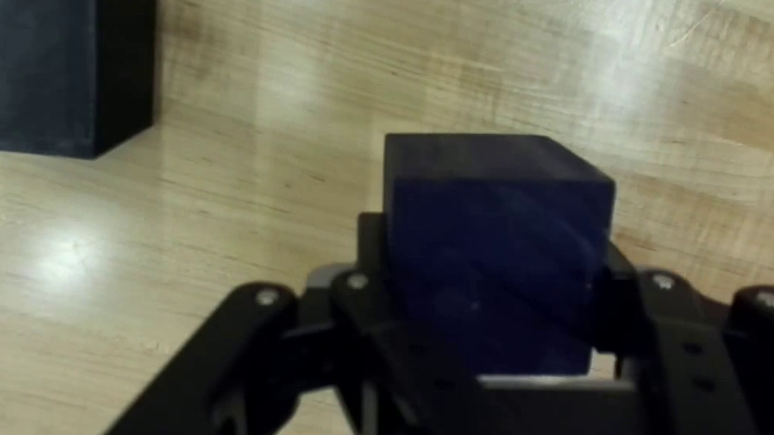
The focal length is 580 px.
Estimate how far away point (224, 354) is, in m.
0.098
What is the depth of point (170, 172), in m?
0.258
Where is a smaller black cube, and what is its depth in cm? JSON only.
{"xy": [496, 224], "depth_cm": 13.1}
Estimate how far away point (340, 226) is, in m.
0.269
